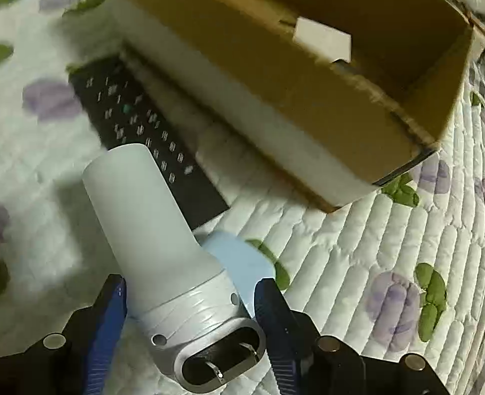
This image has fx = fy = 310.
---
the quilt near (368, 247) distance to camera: 0.193 metres
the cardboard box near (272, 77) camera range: 0.144 metres
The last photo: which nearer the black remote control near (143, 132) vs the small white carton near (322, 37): the black remote control
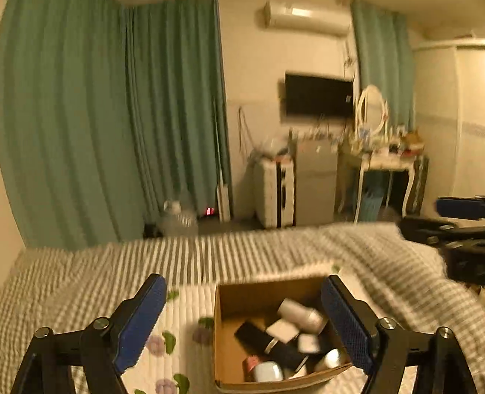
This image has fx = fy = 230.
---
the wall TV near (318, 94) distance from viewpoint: 1.995 metres
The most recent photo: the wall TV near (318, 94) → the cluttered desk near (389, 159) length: 0.918 metres
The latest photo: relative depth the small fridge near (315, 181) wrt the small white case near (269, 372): 1.636 metres
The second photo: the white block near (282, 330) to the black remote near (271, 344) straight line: 0.045 metres
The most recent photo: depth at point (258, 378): 0.296 metres
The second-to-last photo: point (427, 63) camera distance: 0.238 metres
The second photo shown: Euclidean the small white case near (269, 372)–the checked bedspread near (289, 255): 0.336 metres
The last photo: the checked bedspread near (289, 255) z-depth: 0.597 metres
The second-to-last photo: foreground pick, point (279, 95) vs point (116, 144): point (279, 95)
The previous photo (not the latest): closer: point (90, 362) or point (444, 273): point (90, 362)
